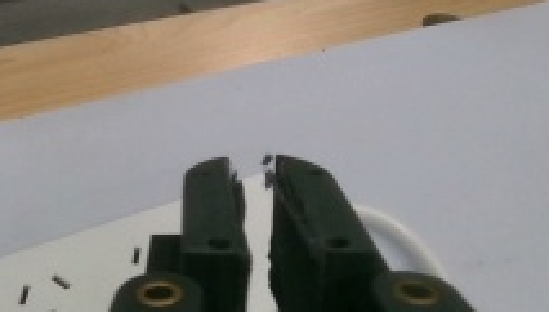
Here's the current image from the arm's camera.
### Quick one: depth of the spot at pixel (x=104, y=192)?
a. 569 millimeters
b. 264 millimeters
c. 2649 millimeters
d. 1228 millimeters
b

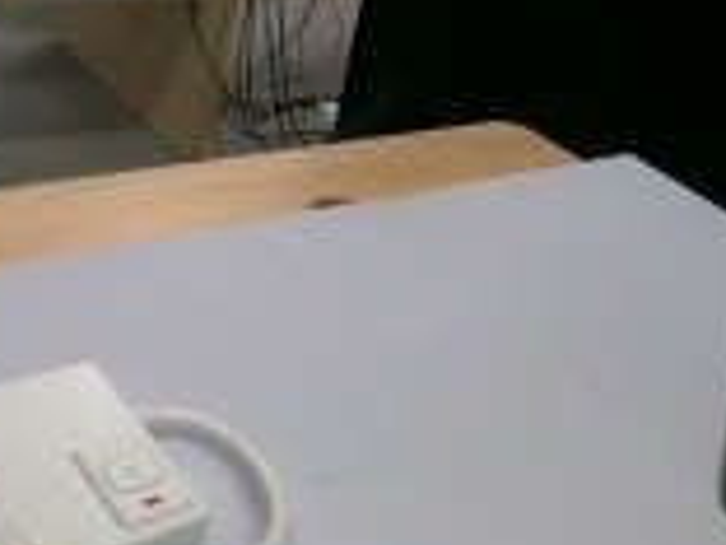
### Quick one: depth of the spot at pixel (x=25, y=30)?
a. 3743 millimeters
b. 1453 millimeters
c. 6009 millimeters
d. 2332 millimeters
d

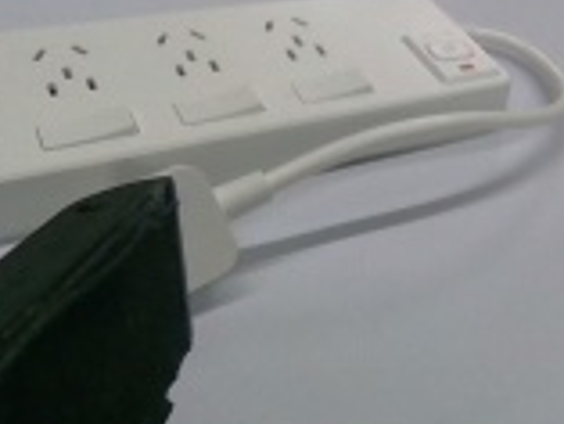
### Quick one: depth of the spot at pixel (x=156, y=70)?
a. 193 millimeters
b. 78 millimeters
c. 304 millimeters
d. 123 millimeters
c

